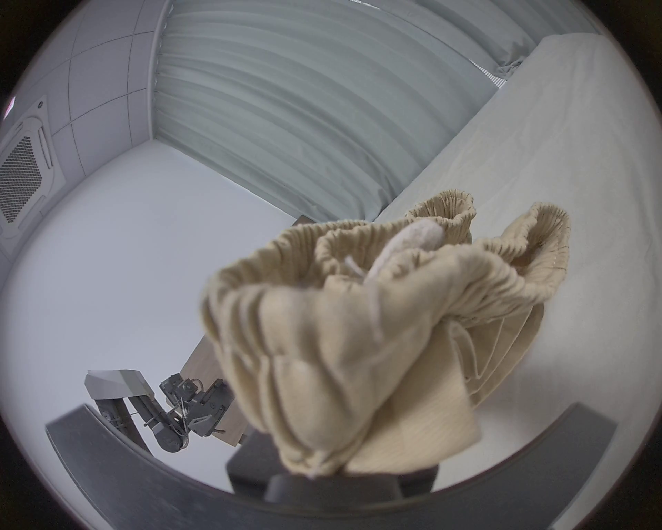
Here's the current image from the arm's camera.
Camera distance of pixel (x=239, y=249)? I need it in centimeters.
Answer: From where the picture was taken, pixel (x=239, y=249) is about 111.6 centimeters away.
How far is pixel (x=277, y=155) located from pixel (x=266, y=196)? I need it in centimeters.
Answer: Pixel (x=277, y=155) and pixel (x=266, y=196) sit about 36.8 centimeters from each other.
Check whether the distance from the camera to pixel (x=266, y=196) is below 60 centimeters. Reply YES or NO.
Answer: NO
